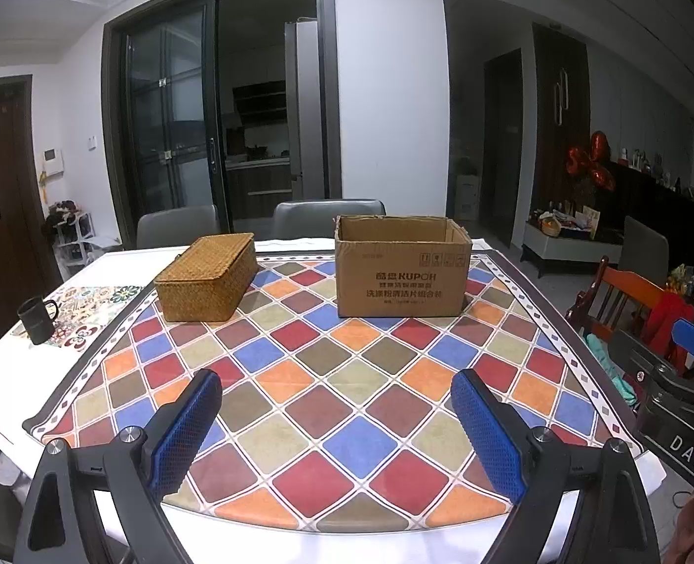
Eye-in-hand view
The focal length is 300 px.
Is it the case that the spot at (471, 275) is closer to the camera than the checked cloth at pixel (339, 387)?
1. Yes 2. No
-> 2.
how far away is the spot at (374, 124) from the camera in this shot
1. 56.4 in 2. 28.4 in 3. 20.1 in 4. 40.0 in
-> 1.
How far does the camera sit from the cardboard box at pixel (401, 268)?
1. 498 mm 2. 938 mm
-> 1.
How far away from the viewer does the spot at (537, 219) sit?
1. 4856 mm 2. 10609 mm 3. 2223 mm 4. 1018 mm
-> 3.
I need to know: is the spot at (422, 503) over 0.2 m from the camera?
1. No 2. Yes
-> 2.
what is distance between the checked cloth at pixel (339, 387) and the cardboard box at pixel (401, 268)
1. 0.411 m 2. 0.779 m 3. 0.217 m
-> 3.
